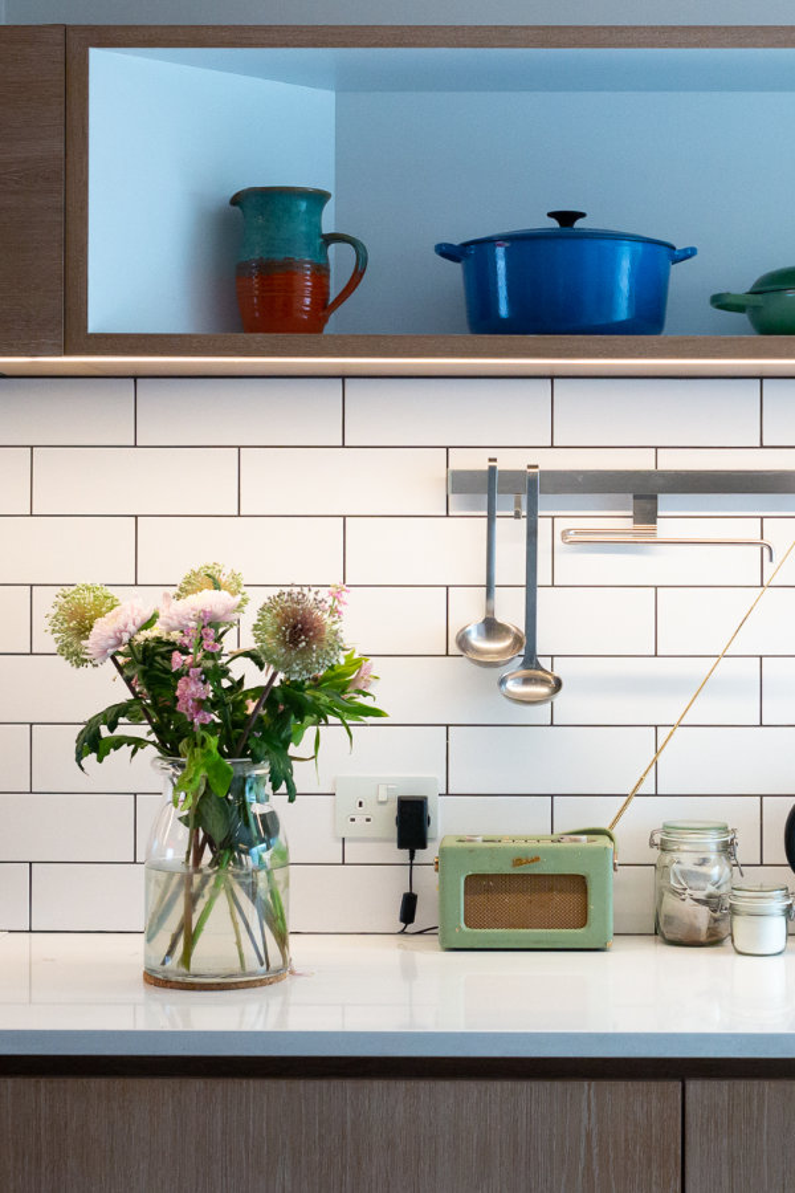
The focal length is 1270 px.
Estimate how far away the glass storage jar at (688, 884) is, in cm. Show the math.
Edges: (693, 822), (693, 947)
True size ≈ 16.4 cm
Size in pixels = 947 - 822 = 125 px
Distance from the camera = focal length × true size / size in pixels = 1270 × 16.4 / 125 = 166.6 cm
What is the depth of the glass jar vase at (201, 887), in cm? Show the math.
Edges: (234, 763), (233, 988)
True size ≈ 26.0 cm
Size in pixels = √((234 - 233)² + (988 - 763)²) = 225 px
Distance from the camera = focal length × true size / size in pixels = 1270 × 26.0 / 225 = 146.8 cm
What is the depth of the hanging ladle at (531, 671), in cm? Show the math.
Edges: (529, 466), (529, 705)
True size ≈ 32.6 cm
Size in pixels = 705 - 466 = 239 px
Distance from the camera = focal length × true size / size in pixels = 1270 × 32.6 / 239 = 173.2 cm
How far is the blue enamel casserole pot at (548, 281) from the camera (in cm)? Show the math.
Edges: (435, 253), (696, 253)
True size ≈ 31.6 cm
Size in pixels = 696 - 435 = 261 px
Distance from the camera = focal length × true size / size in pixels = 1270 × 31.6 / 261 = 153.8 cm
